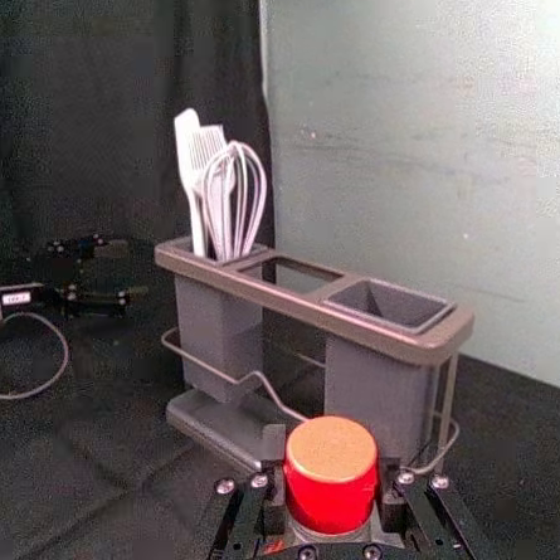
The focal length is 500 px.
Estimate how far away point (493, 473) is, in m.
0.38
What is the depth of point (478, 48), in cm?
72.6
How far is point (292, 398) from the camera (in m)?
0.47
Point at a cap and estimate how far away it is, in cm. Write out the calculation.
Location: (329, 472)
Edges: (285, 475), (378, 475)
Apparent span = 378 - 285 = 93 px
Actual span: about 2.6 cm
Distance from the camera = focal length * actual span / apparent span = 500 * 2.6 / 93 = 14.0 cm
